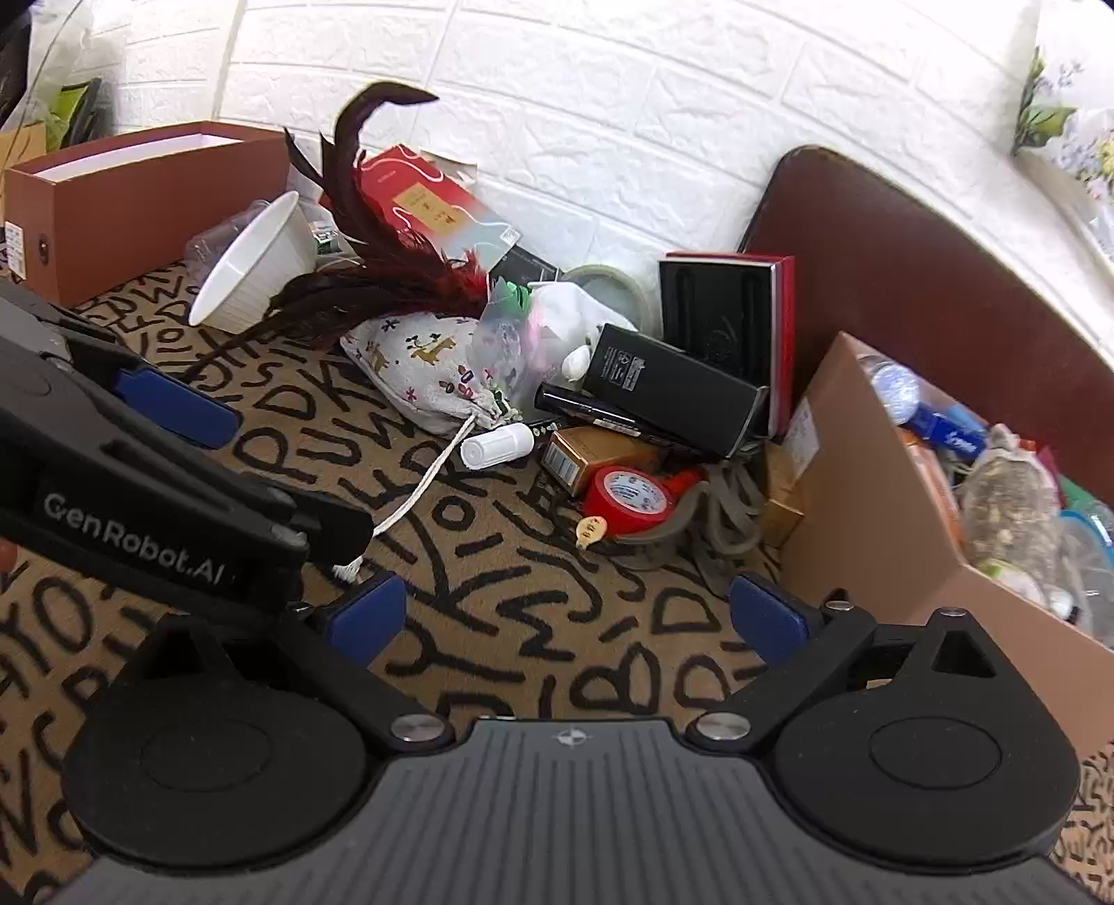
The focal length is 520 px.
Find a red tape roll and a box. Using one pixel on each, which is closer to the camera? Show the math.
Red tape roll: pixel (628, 498), depth ≈ 27.2 cm
Box: pixel (872, 535), depth ≈ 21.0 cm
Depths: 21.0 < 27.2
Closer: box
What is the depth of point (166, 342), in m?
0.274
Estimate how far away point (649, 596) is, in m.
0.250
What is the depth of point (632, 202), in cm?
39.6
